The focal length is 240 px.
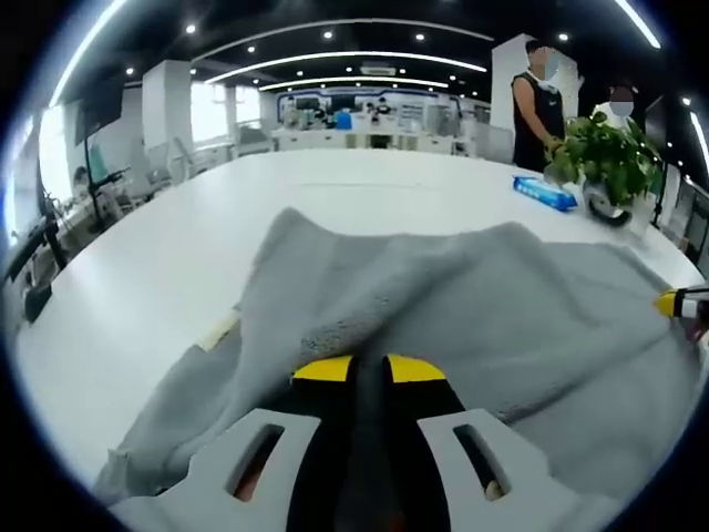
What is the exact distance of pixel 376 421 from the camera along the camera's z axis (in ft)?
0.295

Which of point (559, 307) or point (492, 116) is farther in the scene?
point (492, 116)

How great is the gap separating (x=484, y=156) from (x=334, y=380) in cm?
252.7

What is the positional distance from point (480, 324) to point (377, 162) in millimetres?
597

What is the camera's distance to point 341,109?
15.832ft

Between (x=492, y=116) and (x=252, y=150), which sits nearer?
(x=252, y=150)

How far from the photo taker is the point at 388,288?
143mm

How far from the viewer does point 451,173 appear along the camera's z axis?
1.857 ft

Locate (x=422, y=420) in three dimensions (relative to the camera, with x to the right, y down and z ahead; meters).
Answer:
(0.019, 0.053, 0.060)

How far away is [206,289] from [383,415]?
168 mm

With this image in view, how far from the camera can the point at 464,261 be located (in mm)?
164

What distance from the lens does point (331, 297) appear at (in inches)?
5.86

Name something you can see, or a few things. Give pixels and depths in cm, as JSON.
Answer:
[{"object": "white tabletop", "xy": [166, 255], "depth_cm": 21.0}, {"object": "grey towel", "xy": [466, 321], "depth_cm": 13.2}]

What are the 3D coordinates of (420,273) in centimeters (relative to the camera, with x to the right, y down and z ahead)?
(3.8, 1.1, 15.2)

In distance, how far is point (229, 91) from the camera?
13.430 feet

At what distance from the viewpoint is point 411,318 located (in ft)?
0.440

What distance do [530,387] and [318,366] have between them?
0.378 feet

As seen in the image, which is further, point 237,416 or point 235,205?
point 235,205
